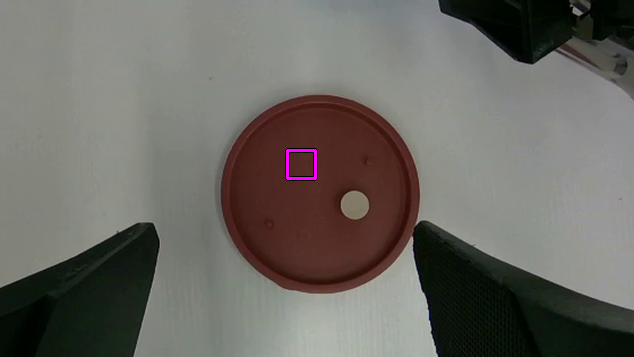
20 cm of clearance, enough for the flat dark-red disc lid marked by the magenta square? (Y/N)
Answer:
Y
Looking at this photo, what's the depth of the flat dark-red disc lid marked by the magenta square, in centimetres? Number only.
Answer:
33.3
